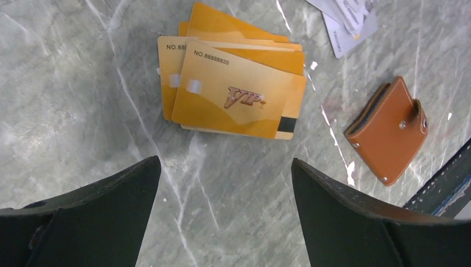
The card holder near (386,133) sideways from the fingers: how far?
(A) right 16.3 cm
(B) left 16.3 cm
(A) right 16.3 cm
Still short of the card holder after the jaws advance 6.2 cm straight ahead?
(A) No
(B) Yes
(B) Yes
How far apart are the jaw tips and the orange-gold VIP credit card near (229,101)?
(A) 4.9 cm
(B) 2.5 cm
(A) 4.9 cm
